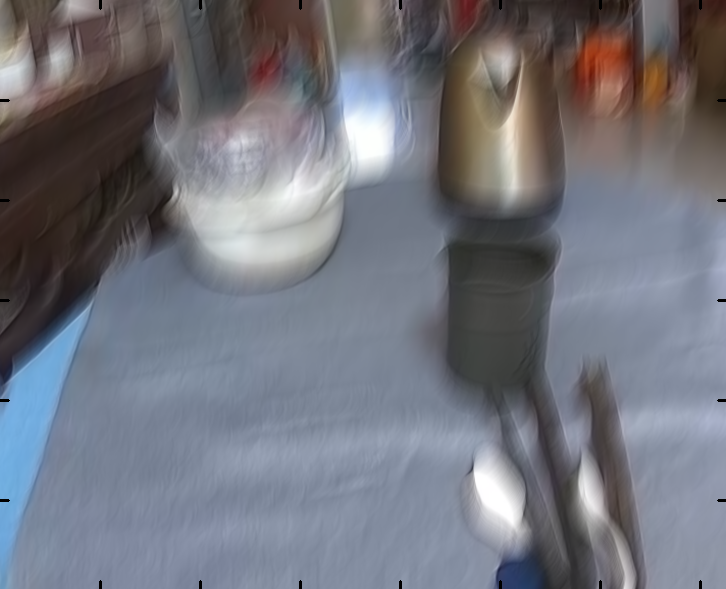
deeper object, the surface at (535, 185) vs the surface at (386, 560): The surface at (535, 185).
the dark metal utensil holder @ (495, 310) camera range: 0.40 m.
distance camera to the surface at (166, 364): 0.50 m.
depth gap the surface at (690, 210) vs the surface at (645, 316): 0.21 m.
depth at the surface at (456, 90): 0.67 m.
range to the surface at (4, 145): 0.50 m.
